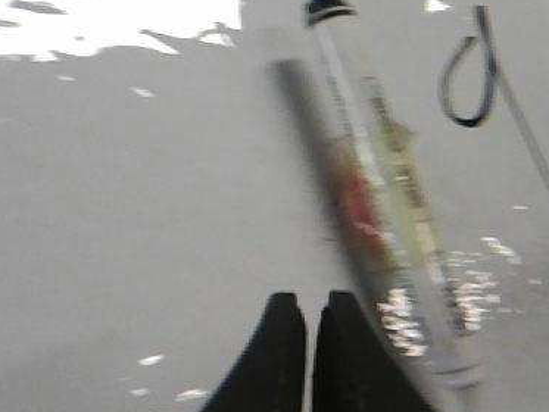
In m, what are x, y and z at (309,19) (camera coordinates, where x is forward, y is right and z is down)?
(0.204, 0.010, -0.053)

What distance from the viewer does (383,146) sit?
203mm

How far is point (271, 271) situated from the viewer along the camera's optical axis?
20.9 centimetres

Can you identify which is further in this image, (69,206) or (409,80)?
(409,80)

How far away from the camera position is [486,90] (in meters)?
0.276

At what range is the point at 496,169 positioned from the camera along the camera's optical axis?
0.870ft

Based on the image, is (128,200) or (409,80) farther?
(409,80)

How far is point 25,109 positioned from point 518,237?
0.172 metres

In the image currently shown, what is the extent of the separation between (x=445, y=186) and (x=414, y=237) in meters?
0.055

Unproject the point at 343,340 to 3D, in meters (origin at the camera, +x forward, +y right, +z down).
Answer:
(0.097, 0.009, 0.017)

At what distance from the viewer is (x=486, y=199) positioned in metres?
0.258

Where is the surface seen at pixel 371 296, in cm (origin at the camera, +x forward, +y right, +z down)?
(22.2, 3.0, 2.7)

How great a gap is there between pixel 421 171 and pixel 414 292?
5.7cm

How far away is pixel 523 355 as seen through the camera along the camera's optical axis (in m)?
0.245

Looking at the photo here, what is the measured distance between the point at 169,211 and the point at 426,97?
110 millimetres

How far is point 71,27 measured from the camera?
20.0 centimetres

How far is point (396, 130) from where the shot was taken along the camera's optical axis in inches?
8.10

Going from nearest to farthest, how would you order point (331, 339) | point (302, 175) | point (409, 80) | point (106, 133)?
point (331, 339)
point (106, 133)
point (302, 175)
point (409, 80)

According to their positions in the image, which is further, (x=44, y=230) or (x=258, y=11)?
(x=258, y=11)

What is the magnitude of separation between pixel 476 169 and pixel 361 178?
7.2 centimetres

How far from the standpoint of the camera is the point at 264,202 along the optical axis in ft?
0.701

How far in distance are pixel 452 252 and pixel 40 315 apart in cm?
13.2

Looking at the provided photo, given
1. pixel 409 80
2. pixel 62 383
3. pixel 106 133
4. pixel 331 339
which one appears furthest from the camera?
pixel 409 80
